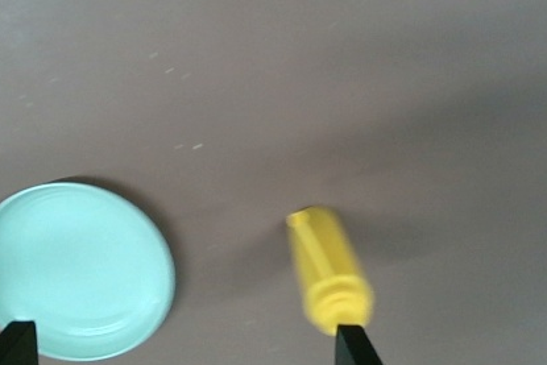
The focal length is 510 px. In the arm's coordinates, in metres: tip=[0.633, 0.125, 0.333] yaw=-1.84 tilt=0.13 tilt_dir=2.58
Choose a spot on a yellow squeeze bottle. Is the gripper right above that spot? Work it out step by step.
Yellow squeeze bottle: pixel (338, 295)
Where the gripper would land: (224, 127)
Error right in the picture ≈ 0.085 m
Error up in the picture ≈ -0.094 m
Picture right, in the arm's axes = (cos(yaw), sin(yaw)) = (cos(-1.84), sin(-1.84)) = (-0.266, -0.964)
Picture up, in the arm's axes = (-sin(yaw), cos(yaw)) = (0.964, -0.266)
Move = error right × picture right + error up × picture up = 0.085 × (-0.266, -0.964) + (-0.094) × (0.964, -0.266) = (-0.113, -0.057) m
Target = tip + move = (0.633, 0.125) + (-0.113, -0.057) = (0.520, 0.068) m
Distance to move = √((-0.113)² + (-0.057)²) = 0.127 m
Lined up (within 0.02 m)? 0.127 ≥ 0.02, so no
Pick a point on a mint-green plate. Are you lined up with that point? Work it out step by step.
Mint-green plate: pixel (69, 258)
Where the gripper would land: (224, 127)
Error right in the picture ≈ -0.161 m
Error up in the picture ≈ -0.137 m
Picture right, in the arm's axes = (cos(yaw), sin(yaw)) = (cos(-1.84), sin(-1.84)) = (-0.266, -0.964)
Picture up, in the arm's axes = (-sin(yaw), cos(yaw)) = (0.964, -0.266)
Move = error right × picture right + error up × picture up = -0.161 × (-0.266, -0.964) + (-0.137) × (0.964, -0.266) = (-0.089, 0.192) m
Target = tip + move = (0.633, 0.125) + (-0.089, 0.192) = (0.544, 0.317) m
Distance to move = √((-0.089)² + 0.192²) = 0.212 m
Lined up (within 0.02 m)? 0.212 ≥ 0.02, so no
